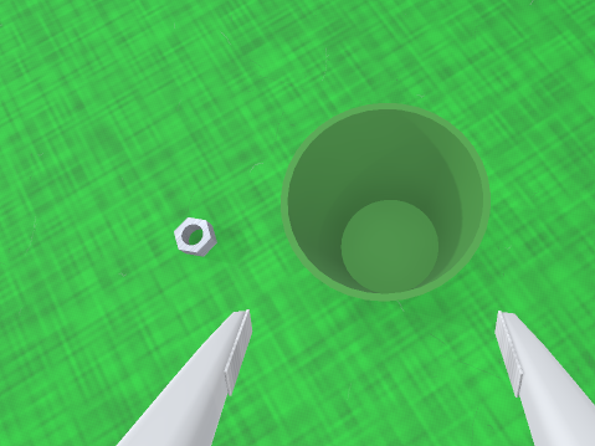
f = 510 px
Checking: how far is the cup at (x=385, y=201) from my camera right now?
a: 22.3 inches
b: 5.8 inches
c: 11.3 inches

c

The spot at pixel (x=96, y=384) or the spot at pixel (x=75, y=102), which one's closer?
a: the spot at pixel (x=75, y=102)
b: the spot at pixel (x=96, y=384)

b

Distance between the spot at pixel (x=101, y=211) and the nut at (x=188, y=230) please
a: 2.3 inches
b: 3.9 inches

a

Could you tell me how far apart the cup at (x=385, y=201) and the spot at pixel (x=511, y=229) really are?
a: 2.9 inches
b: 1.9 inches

a

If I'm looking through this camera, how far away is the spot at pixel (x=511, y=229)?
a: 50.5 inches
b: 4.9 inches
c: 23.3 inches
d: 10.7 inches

d

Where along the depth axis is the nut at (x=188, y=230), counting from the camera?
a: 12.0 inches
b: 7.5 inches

a

